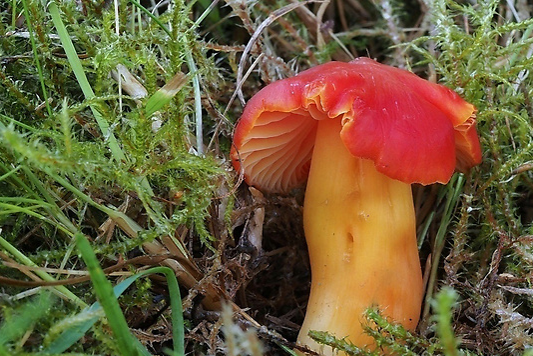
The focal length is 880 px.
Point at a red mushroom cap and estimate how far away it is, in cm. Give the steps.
Location: (368, 124)
Endpoints: (237, 128), (474, 122)
Size in pixels = sqrt((474 - 237)**2 + (128 - 122)**2) = 237 px
Real size ~ 5.6 cm
Distance from the camera = focal length * real size / size in pixels = 880 * 5.6 / 237 = 20.8 cm
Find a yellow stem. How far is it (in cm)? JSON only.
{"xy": [357, 245], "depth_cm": 22.2}
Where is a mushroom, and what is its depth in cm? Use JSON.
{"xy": [356, 181], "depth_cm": 22.3}
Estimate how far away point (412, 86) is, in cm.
21.2
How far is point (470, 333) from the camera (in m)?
0.216
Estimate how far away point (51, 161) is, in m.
0.182
